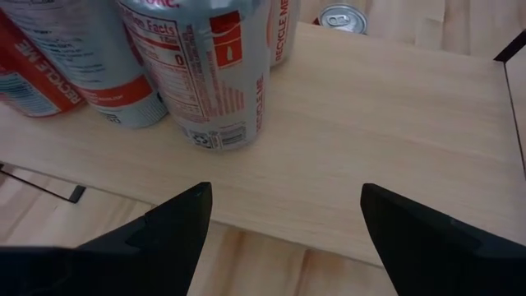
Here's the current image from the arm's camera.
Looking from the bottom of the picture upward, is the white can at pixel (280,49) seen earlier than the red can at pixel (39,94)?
No

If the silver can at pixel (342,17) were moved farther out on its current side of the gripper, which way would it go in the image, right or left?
Right

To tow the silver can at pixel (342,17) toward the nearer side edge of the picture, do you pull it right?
Yes

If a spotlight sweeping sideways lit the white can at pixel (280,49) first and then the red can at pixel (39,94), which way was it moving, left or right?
Left

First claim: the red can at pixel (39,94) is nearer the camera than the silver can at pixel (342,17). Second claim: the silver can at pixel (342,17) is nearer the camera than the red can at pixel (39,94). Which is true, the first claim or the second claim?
The first claim

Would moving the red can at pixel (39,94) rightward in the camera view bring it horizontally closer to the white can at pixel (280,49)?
Yes

